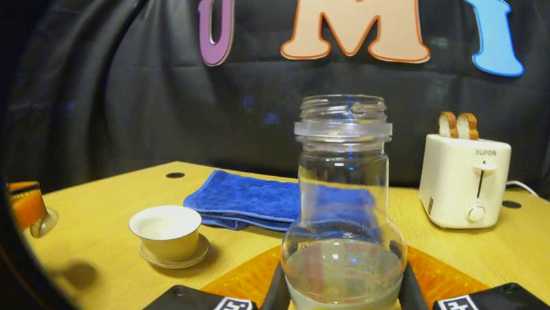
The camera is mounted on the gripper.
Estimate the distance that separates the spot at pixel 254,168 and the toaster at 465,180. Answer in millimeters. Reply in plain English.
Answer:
It comes to 542 mm.
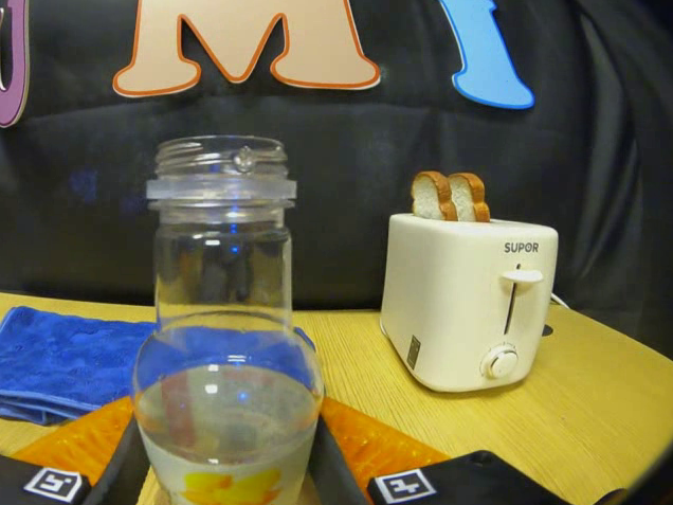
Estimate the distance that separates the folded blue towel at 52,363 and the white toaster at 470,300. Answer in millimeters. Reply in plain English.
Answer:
It comes to 370 mm.
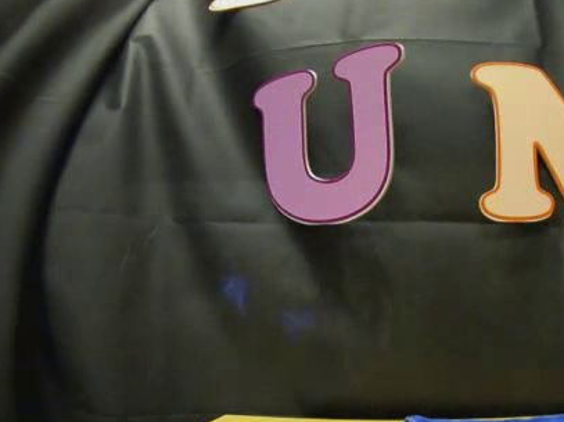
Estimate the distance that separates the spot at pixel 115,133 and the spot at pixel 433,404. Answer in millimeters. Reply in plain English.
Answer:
It comes to 762 mm.
